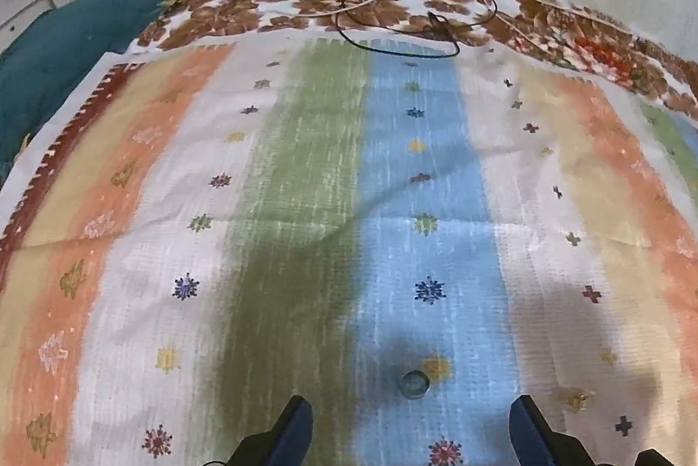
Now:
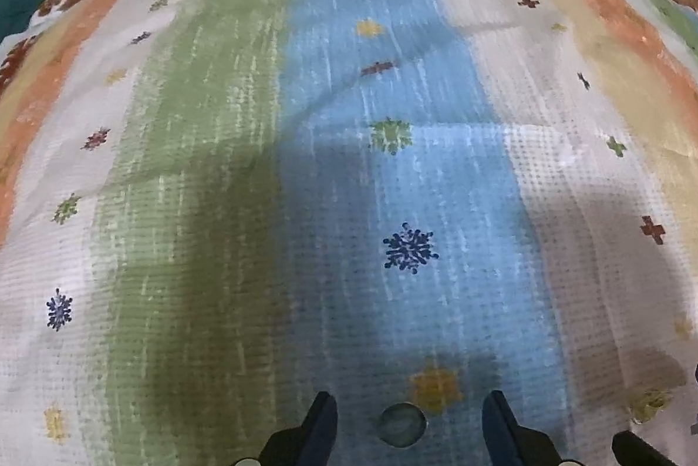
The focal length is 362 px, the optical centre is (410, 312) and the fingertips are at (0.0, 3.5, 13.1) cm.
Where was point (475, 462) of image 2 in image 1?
[456, 415]
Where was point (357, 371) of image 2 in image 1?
[392, 352]
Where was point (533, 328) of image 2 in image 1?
[498, 342]
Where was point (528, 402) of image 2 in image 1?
[492, 384]
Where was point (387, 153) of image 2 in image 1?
[422, 234]
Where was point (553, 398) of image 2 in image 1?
[508, 384]
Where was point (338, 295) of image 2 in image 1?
[386, 310]
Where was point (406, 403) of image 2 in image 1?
[419, 372]
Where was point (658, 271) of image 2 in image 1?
[590, 319]
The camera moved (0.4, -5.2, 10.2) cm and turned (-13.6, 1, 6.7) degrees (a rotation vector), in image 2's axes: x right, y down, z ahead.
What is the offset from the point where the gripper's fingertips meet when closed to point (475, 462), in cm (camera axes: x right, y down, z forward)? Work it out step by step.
Match in image 1: (456, 415)
Lens distortion: small
Corrected for the turn = (456, 415) rotated by (13.6, -1, -6.7) degrees = (454, 321)
Shift in y = 321 - 462 = -141 px
Pixels from centre = 321 - 312 = 9 px
Depth = (focal length × move down - pixels from centre × move ahead) / shift = (362 × (-5.2) - 9 × 10.2) / (-141) = (-1882.4 - 91.8) / (-141) = -1974.2 / (-141) = 14.0 cm
Right of the camera ≈ 2.7 cm
Down from the camera ≈ 6.3 cm
From the fingertips = (right, down, depth) - fingertips = (2.7, 6.3, 14.0) - (0.0, 3.5, 13.1) = (2.7, 2.8, 0.9) cm
Between the fingers? no
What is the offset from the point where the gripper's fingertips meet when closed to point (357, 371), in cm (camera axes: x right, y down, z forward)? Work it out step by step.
Match in image 1: (392, 352)
Lens distortion: small
Corrected for the turn = (392, 352) rotated by (13.6, -1, -6.7) degrees = (385, 268)
Shift in y = 268 - 371 = -103 px
Pixels from centre = 268 - 312 = -44 px
Depth = (focal length × move down - pixels from centre × move ahead) / shift = (362 × (-5.2) - (-44) × 10.2) / (-103) = (-1882.4 - (-448.8)) / (-103) = -1433.6 / (-103) = 13.9 cm
Right of the camera = (x - centre x) × depth / focal length = (357 - 410) × 13.9 / 362 = -2.0 cm
Down from the camera = (y - centre y) × depth / focal length = (371 - 312) × 13.9 / 362 = 2.3 cm
From the fingertips = (right, down, depth) - fingertips = (-2.0, 2.3, 13.9) - (0.0, 3.5, 13.1) = (-2.0, -1.2, 0.8) cm
Between the fingers? maybe
